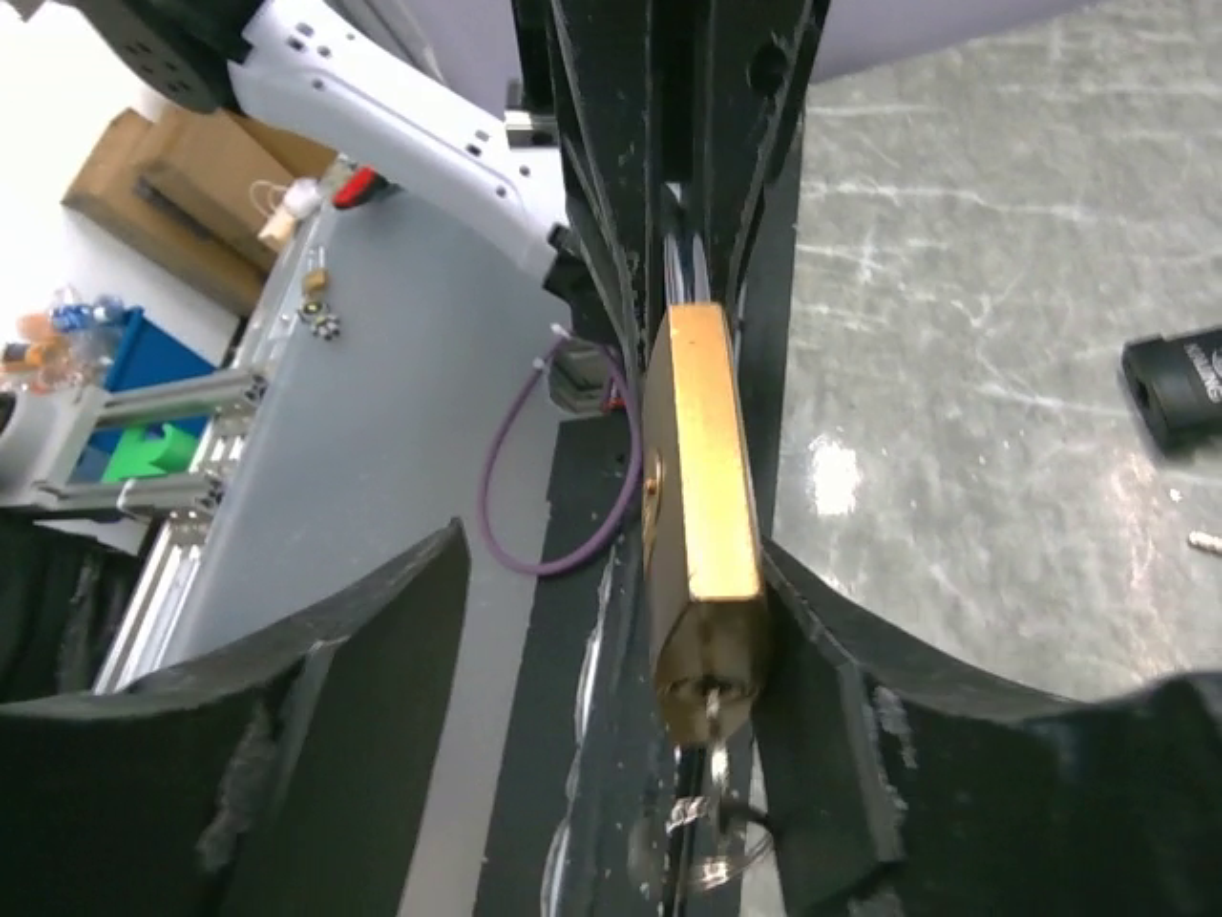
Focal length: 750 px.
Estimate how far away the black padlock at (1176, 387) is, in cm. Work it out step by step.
Real span ≈ 5.6 cm
Opposite edges: (1169, 338), (1186, 447)
Apparent span = sqrt((1186 - 1169)^2 + (447 - 338)^2) = 110 px
Depth = focal length * real span / apparent span = 750 * 5.6 / 110 = 38.2 cm
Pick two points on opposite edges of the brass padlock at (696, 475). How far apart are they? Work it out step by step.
Real span ≈ 5.9 cm
Opposite edges: (684, 304), (713, 690)
Apparent span = sqrt((713 - 684)^2 + (690 - 304)^2) = 387 px
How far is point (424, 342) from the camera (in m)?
0.687
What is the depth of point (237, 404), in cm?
76.3
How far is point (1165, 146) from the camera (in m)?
0.455
